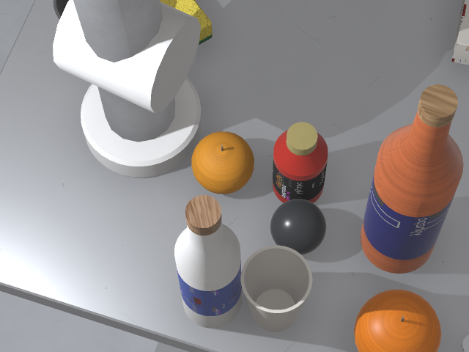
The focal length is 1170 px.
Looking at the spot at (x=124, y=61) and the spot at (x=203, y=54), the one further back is the spot at (x=203, y=54).
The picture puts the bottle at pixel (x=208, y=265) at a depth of 1.03 metres.
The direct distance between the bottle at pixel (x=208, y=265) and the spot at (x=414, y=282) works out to 0.26 metres.
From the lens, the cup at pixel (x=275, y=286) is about 1.17 metres away.
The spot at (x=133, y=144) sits 1.22 metres from the camera.
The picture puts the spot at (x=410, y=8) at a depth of 1.32 metres.
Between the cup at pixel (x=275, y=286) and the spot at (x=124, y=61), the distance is 0.28 metres.
